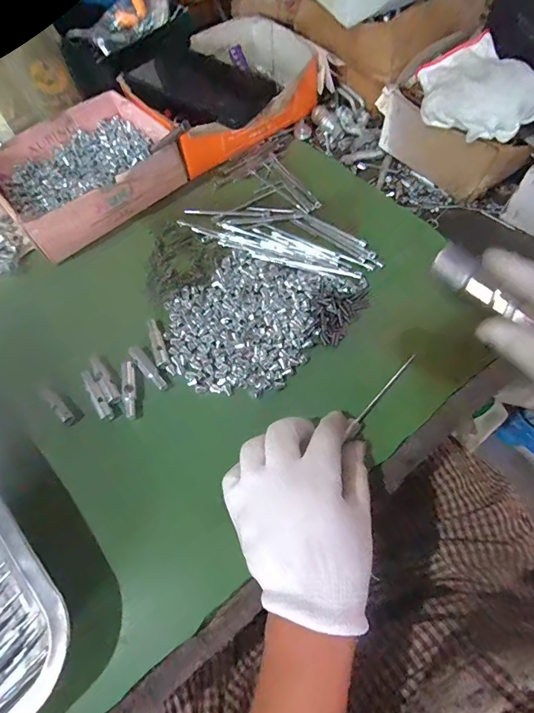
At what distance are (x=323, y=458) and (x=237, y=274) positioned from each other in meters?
0.202

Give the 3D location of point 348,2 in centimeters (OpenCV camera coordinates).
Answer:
(7.5, -32.8, 36.3)

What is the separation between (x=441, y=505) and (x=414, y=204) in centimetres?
31.6

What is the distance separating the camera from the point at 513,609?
0.338m

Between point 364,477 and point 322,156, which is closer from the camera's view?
point 364,477

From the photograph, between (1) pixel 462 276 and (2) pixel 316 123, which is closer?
(1) pixel 462 276

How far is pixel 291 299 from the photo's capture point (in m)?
0.364

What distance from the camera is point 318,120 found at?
18.53 inches

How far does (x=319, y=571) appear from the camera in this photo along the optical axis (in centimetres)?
22.4

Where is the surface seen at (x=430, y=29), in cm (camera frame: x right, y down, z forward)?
(17.0, -34.0, 40.8)

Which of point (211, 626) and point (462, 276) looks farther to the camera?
point (462, 276)

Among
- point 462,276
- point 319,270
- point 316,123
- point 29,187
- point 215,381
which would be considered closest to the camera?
point 462,276

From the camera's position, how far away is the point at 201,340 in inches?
13.92

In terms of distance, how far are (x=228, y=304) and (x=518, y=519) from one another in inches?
14.59

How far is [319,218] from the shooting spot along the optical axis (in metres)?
0.406

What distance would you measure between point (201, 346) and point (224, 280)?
0.240 feet

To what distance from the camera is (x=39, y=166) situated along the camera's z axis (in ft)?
1.453

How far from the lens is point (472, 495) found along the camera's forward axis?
1.342ft

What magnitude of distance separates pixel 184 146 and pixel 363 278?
0.767 ft

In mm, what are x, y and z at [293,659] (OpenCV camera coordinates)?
(16, 179, 231)

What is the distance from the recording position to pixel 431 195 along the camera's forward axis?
416mm

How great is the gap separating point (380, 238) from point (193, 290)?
191 millimetres

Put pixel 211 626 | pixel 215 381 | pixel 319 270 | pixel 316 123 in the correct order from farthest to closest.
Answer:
pixel 316 123 → pixel 319 270 → pixel 215 381 → pixel 211 626
